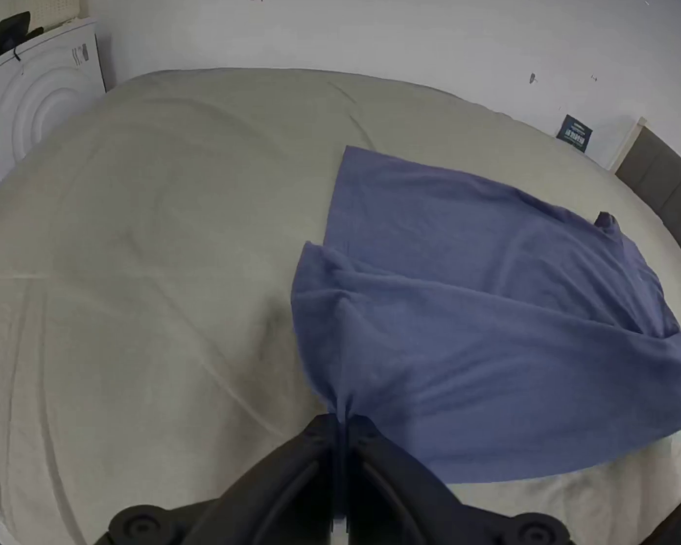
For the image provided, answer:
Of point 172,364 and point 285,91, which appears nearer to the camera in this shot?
point 172,364

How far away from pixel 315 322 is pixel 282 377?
0.04 metres

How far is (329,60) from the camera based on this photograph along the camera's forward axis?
76.6 cm

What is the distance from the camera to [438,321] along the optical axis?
0.605ft

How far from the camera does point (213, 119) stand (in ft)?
1.23

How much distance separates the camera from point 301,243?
22.4cm

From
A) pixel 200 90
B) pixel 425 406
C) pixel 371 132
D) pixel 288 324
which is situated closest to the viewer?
pixel 425 406

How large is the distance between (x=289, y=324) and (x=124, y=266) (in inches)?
6.12

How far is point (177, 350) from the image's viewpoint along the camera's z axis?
157 mm

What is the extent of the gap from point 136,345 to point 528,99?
1267mm

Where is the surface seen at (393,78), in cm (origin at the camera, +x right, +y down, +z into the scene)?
(17.5, -66.6, 79.6)

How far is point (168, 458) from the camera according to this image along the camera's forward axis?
0.12 meters

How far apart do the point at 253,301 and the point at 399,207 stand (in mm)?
163

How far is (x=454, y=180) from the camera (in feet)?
0.97

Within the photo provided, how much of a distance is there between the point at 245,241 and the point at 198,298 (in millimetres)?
62

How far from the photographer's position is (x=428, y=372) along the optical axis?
6.34 inches

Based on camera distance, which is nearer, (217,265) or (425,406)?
(425,406)

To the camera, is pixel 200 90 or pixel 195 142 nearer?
pixel 195 142

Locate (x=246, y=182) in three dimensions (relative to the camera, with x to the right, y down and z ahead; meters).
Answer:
(-0.096, -0.094, 0.269)

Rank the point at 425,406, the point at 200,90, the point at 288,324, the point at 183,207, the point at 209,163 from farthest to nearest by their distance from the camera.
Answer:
1. the point at 200,90
2. the point at 209,163
3. the point at 183,207
4. the point at 288,324
5. the point at 425,406

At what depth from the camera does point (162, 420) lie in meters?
0.13

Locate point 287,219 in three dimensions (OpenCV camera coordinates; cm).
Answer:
(-4.6, -4.7, 24.0)

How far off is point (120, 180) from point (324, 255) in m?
0.28
